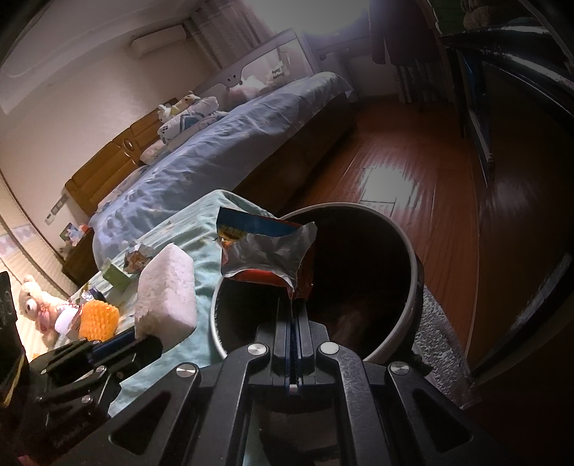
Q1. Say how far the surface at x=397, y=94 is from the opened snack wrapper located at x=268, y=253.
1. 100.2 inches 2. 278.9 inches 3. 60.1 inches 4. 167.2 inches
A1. 1

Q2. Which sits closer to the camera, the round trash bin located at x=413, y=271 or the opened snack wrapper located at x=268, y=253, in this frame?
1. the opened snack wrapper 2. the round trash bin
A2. 1

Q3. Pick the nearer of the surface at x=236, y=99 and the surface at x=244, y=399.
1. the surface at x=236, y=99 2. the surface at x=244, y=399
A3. 2

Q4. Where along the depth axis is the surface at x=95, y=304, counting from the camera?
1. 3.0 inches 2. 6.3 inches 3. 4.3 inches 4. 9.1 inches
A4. 4

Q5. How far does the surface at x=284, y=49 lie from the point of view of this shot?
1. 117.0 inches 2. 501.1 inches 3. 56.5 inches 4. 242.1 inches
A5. 3

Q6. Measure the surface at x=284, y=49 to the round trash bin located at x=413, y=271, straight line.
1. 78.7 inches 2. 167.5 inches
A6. 1

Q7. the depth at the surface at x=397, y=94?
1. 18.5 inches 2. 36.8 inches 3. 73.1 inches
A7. 3

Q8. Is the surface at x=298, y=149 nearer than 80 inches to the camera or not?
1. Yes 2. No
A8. 1

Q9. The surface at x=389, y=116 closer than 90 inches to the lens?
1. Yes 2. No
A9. 1

